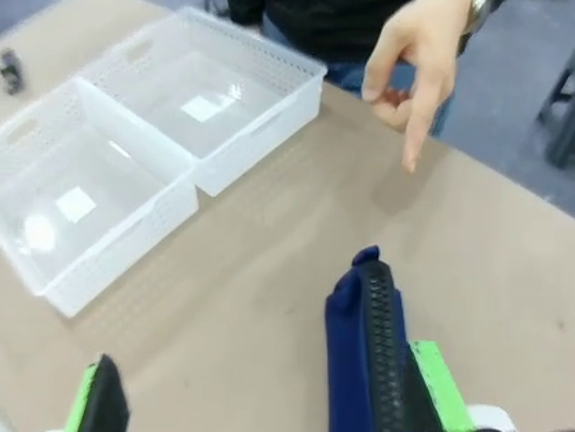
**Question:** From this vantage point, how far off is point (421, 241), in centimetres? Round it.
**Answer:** 54 cm

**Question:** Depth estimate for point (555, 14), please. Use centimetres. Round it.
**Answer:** 240 cm

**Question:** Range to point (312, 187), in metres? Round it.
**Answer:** 0.61 m

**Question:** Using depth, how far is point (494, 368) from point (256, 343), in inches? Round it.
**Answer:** 9 in

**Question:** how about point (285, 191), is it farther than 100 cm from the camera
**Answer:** no

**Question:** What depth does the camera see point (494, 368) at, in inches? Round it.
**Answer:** 18 in

